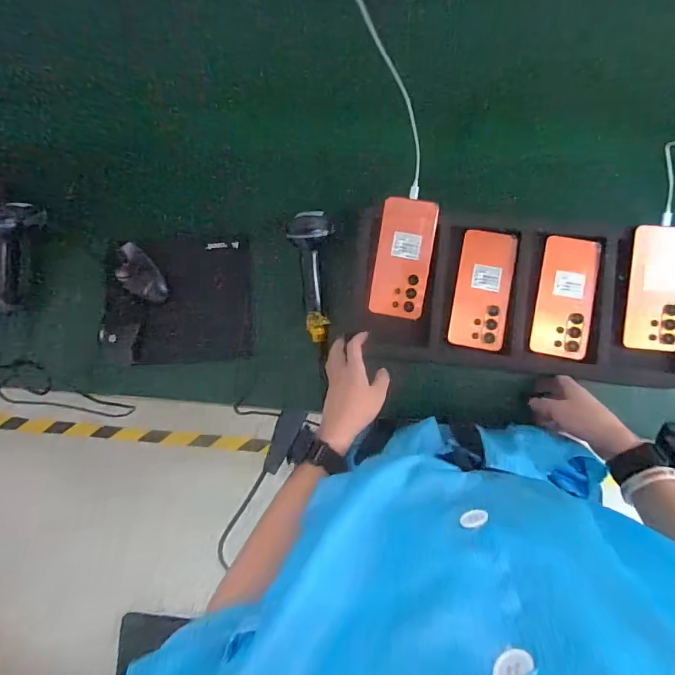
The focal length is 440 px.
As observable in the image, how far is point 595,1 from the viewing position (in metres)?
0.459

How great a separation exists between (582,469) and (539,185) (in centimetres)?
37.2

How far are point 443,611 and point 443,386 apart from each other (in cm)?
39.3

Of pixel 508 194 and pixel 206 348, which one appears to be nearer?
pixel 508 194

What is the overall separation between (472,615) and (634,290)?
0.528 meters

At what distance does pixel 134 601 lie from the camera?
65.08 inches

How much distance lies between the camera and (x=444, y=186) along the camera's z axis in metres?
0.595

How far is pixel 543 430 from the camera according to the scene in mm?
539

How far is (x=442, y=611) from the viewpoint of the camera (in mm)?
242

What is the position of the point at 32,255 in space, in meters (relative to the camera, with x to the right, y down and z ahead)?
(-0.478, -0.131, 0.710)

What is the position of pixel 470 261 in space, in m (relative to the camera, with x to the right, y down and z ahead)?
(0.193, -0.111, 0.616)

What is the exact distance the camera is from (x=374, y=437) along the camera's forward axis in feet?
1.948

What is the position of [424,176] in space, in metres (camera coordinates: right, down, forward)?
(0.123, -0.227, 0.596)

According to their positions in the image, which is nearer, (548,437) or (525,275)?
(548,437)

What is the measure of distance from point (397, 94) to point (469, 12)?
0.123 m

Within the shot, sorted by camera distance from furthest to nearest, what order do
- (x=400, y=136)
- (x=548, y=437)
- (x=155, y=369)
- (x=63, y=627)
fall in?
(x=63, y=627)
(x=155, y=369)
(x=400, y=136)
(x=548, y=437)

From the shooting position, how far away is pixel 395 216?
2.013ft

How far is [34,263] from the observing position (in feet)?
2.343

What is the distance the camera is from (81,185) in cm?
68.8

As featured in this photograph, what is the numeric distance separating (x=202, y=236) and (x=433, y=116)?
1.265 feet

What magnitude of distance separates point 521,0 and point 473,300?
0.373 meters

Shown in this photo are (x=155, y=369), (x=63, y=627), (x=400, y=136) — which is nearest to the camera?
(x=400, y=136)

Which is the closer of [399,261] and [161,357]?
[399,261]
